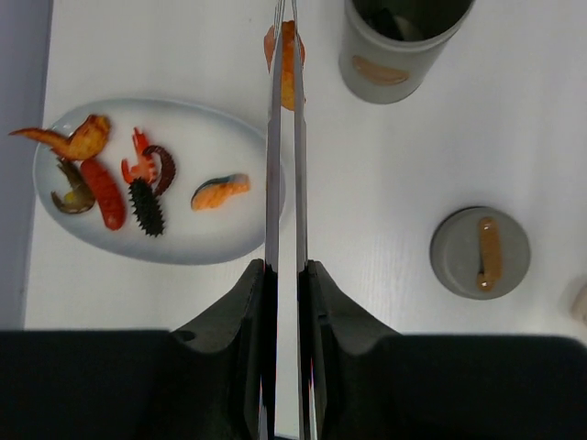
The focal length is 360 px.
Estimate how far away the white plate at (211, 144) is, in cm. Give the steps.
Real span ≈ 19.3 cm
Edge pixels: (143, 260), (158, 100)
Apparent span = √((158 - 143)² + (260 - 100)²) = 161 px
Distance from the camera = focal length · real span / apparent span = 360 · 19.3 / 161 = 43.2 cm
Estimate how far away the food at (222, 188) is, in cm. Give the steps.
Real span ≈ 7.8 cm
Edge pixels: (191, 204), (247, 176)
Apparent span = √((247 - 191)² + (204 - 176)²) = 63 px
Distance from the camera = focal length · real span / apparent span = 360 · 7.8 / 63 = 44.6 cm
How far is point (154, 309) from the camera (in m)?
0.464
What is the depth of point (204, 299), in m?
0.457
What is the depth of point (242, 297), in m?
0.102
